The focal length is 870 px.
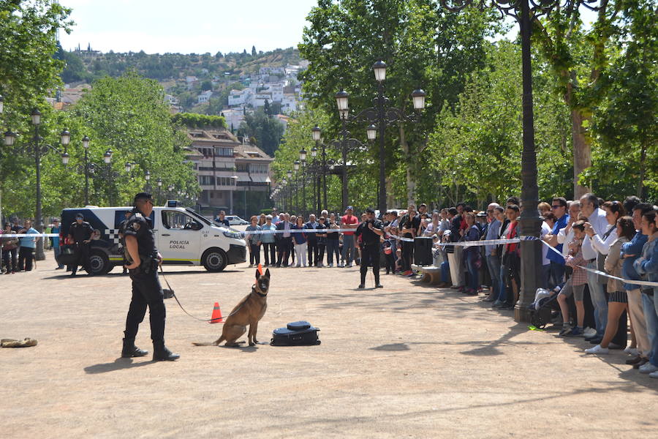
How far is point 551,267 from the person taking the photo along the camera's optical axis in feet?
41.8

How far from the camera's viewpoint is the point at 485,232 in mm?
16688

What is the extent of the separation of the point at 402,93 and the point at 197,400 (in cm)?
4201

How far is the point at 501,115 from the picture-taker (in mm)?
36125

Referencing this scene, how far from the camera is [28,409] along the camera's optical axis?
23.8ft

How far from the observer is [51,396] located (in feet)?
25.6

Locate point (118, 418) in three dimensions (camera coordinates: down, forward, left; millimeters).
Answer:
(1547, 6781, 1632)

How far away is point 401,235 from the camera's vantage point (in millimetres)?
23781

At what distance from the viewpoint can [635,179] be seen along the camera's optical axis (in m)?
21.4

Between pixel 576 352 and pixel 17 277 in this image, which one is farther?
pixel 17 277

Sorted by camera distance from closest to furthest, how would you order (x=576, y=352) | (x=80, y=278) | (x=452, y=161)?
(x=576, y=352) → (x=80, y=278) → (x=452, y=161)

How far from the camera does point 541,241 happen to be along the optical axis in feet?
42.3

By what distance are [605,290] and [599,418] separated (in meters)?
4.15

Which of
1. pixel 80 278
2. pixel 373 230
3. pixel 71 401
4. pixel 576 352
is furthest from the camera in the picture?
pixel 80 278

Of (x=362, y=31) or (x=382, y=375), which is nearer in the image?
(x=382, y=375)

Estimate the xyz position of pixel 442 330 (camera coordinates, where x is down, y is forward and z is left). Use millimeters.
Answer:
(1555, 12266, -1596)

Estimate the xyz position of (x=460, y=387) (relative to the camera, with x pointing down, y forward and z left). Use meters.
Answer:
(1.52, 7.89, -1.19)

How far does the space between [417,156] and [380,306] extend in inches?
1433

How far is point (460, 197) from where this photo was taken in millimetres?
58469

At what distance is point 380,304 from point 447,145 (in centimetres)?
3178

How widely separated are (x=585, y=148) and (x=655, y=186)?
9.28 ft

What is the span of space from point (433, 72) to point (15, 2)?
23.6 meters

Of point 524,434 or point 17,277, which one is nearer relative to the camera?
point 524,434
